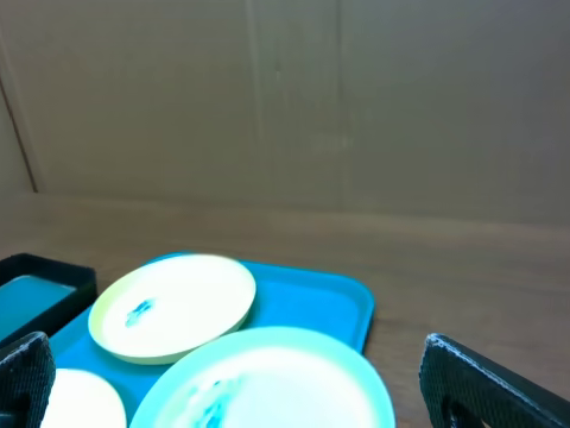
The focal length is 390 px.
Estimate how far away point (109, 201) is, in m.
0.86
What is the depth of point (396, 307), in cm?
39.6
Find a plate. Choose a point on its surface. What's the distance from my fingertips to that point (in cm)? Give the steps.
Where the fingertips would meet: pixel (234, 354), depth ≈ 9.5 cm
Plate: pixel (277, 376), depth ≈ 32.2 cm
Forward = object depth − fingertip depth = 32.2 − 9.5 = 22.7 cm
Right of the fingertips ≈ 3.5 cm
Down from the fingertips ≈ 10.2 cm
Total distance = √(forward² + right² + down²) = √(22.7² + 3.5² + 10.2²) = 25.1 cm
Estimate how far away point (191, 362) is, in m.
0.33
